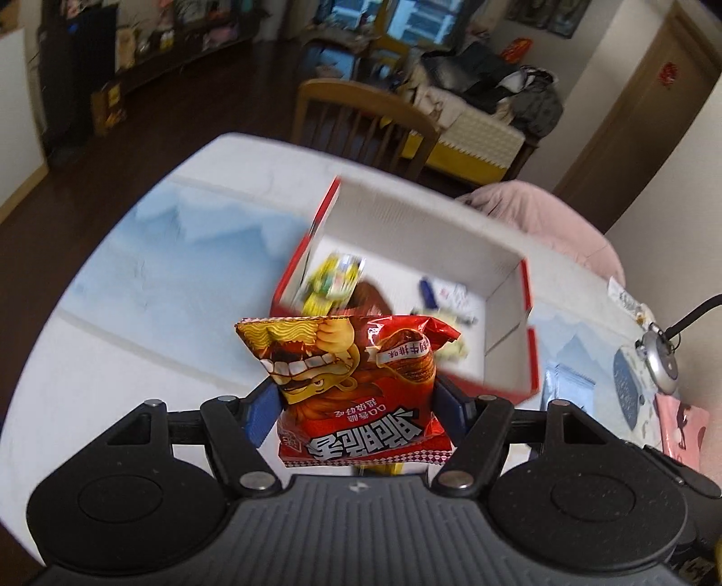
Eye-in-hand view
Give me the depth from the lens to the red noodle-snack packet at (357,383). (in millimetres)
132 mm

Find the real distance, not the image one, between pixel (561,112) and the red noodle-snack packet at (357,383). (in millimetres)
2207 mm

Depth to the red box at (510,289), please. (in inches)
17.1 in

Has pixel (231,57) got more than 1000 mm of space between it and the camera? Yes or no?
yes

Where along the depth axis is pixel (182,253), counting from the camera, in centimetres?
40.1 cm

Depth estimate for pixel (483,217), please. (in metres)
0.656 m

